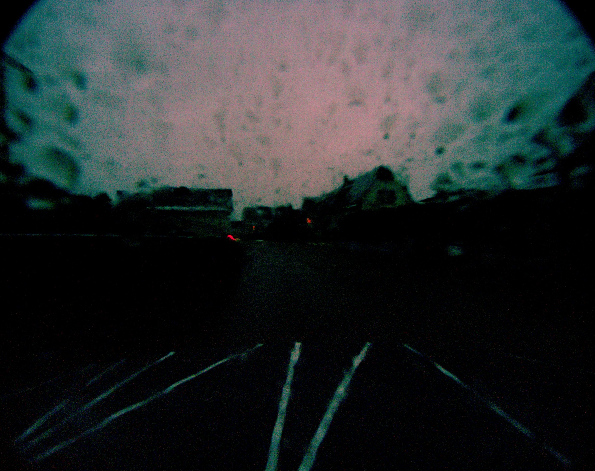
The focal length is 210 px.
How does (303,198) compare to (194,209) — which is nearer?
(194,209)

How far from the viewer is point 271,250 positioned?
24738mm

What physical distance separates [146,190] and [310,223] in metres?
27.2

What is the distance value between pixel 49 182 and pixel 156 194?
2553cm

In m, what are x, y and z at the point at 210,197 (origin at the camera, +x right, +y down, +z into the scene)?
(-14.32, -6.55, 33.79)

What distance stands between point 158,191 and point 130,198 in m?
15.6

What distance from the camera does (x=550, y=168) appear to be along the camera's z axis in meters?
7.64

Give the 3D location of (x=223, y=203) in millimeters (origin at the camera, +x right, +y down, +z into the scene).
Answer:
(-11789, -5352, 32859)

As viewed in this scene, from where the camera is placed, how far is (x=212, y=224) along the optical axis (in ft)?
105

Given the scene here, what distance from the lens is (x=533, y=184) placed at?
19.3 ft

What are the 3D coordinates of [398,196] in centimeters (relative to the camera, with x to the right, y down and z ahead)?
(1049, -434, 2202)

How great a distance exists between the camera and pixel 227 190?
36.6 meters

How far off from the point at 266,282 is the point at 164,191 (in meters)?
34.7

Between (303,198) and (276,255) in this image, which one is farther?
(303,198)

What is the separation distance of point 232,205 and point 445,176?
2940 centimetres

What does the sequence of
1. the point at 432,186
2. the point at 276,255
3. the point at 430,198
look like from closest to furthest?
the point at 276,255 < the point at 432,186 < the point at 430,198

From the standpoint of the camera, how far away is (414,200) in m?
22.1

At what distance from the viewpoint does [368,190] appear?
2150 centimetres

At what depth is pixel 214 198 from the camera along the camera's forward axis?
110 feet

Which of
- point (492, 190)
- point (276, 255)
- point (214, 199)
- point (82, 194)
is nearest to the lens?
point (276, 255)

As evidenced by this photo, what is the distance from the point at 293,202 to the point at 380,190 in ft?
95.5

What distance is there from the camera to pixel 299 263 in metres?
12.5

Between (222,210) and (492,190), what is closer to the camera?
(222,210)
